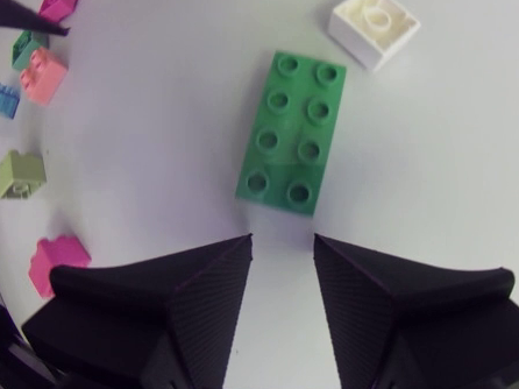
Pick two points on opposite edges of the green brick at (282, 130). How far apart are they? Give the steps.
Physical span ≈ 3.0 cm
Edge pixels: (254, 123), (331, 142)
Apparent span = √((331 - 254)² + (142 - 123)²) = 79 px
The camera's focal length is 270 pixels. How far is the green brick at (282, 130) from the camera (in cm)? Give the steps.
Distance = focal length · physical span / apparent span = 270 · 3.0 / 79 = 10.3 cm
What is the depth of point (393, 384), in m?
0.037
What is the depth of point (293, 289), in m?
0.116
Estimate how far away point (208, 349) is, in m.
0.059
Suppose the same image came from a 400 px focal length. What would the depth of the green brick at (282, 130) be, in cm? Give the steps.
Distance = focal length · physical span / apparent span = 400 · 3.0 / 79 = 15.2 cm
